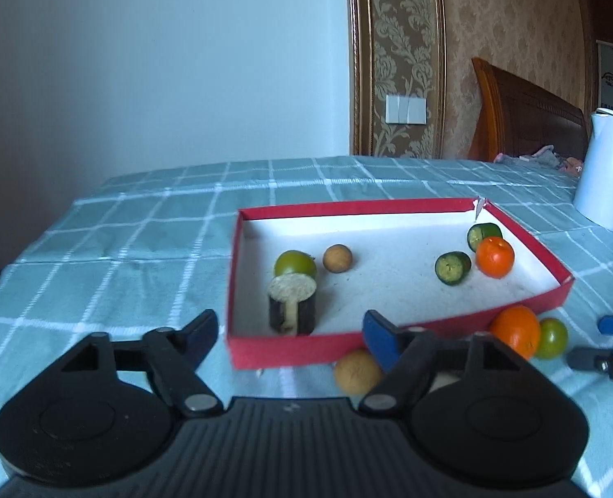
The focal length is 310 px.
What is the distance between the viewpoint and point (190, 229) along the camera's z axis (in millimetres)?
359

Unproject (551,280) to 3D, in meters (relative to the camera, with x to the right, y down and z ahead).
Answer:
(0.254, 0.035, 0.239)

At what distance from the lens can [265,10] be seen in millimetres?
639

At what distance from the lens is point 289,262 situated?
24.1cm

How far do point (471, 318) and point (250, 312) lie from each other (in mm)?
163

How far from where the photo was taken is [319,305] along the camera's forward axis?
24.1 cm

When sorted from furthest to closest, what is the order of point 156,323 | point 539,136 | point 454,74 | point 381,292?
point 539,136 → point 454,74 → point 381,292 → point 156,323

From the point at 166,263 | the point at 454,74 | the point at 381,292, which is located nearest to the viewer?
the point at 381,292

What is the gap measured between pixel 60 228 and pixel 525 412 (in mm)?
542

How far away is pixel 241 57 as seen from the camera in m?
0.69

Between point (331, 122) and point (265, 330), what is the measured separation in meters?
0.80

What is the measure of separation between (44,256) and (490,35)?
163.6 centimetres

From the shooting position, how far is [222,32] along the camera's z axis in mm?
633

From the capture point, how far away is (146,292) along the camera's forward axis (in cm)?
25.3

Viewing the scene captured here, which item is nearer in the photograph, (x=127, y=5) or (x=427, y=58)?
(x=127, y=5)

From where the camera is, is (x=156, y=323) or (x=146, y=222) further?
(x=146, y=222)

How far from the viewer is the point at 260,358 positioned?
179mm

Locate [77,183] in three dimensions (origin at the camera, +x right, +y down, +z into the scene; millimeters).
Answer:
(-632, -179, 658)

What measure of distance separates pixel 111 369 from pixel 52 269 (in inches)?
12.68

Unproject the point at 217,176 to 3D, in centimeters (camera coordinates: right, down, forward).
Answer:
(-16.6, -13.7, 54.7)

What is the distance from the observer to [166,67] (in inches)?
24.63

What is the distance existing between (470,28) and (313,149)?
0.89 m

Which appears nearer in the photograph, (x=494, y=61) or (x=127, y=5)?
(x=127, y=5)
